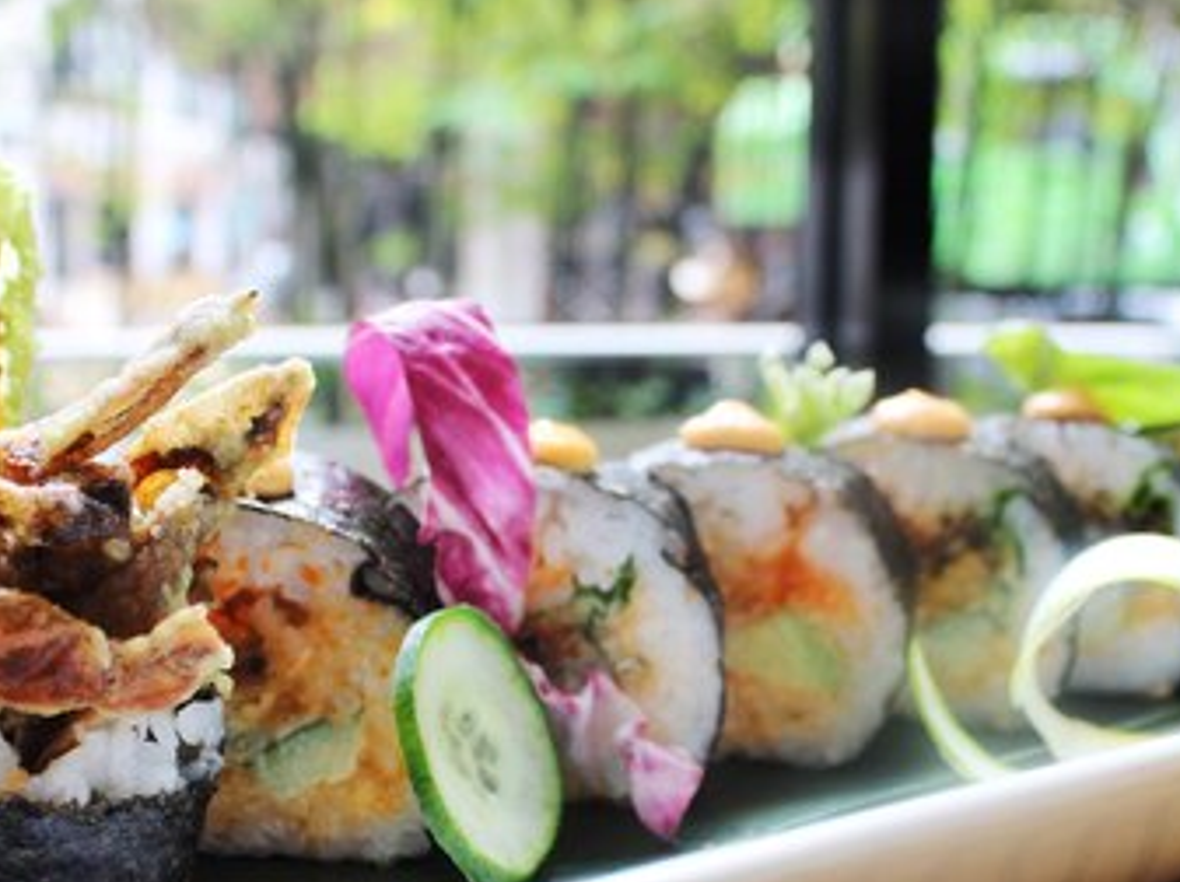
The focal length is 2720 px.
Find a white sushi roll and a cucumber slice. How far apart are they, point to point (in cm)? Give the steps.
White sushi roll: at (316, 670), depth ≈ 34.3 cm
Cucumber slice: at (477, 747), depth ≈ 32.0 cm
Difference across the image ≈ 2.3 cm
Depth difference = 34.3 − 32.0 = 2.3 cm
Total distance = √(difference across the image² + depth difference²) = √(2.3² + 2.3²) = 3.3 cm
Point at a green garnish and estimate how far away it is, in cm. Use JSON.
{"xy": [1136, 383], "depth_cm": 45.6}
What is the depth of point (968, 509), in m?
0.424
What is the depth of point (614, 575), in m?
0.377
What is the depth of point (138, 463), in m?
0.293
